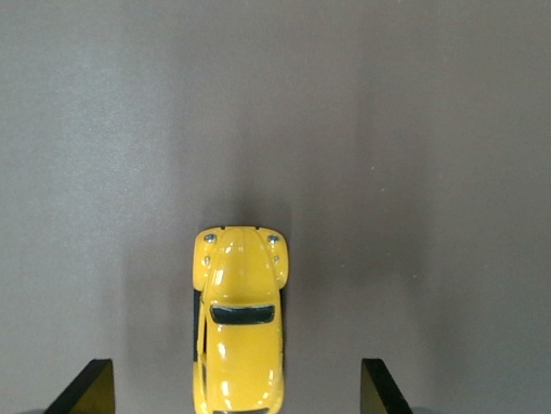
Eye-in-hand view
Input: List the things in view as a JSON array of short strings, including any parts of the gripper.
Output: ["yellow toy car", "grey surface", "left gripper finger", "right gripper finger"]
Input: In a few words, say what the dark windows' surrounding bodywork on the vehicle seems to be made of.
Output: painted metal or plastic
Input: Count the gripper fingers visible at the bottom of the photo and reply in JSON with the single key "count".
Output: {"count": 2}
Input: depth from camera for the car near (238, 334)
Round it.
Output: 19 cm
